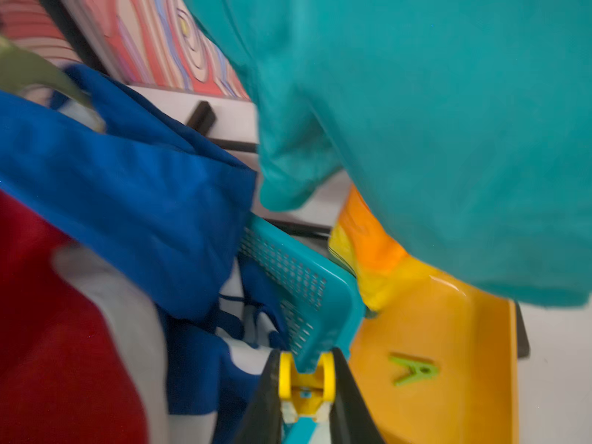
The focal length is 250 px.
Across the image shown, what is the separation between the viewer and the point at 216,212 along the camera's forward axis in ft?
0.700

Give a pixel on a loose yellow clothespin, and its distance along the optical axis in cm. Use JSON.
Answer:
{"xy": [305, 396], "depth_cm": 7.0}

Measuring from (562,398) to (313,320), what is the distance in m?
0.300

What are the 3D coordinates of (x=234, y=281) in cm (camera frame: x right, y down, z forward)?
(-7.9, 7.2, 32.3)

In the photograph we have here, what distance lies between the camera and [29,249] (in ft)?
0.434

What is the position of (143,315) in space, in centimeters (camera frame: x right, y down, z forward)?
(-10.4, 6.0, 17.4)

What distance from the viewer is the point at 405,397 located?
28.9cm

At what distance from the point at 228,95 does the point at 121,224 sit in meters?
0.611

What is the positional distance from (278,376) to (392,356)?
0.297 meters

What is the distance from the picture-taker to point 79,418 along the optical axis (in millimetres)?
122

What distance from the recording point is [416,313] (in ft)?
1.098

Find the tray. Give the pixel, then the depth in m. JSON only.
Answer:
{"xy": [441, 307], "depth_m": 0.336}

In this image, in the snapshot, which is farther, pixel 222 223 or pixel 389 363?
pixel 389 363

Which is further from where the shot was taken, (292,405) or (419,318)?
(419,318)

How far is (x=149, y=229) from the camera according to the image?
0.574 ft

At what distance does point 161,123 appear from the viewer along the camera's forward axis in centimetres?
23.7

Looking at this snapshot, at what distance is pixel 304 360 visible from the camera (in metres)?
0.318

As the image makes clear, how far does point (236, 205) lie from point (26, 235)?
5.32 inches

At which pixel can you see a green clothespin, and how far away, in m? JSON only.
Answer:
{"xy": [413, 373], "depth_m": 0.298}

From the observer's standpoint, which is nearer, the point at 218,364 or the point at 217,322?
the point at 218,364
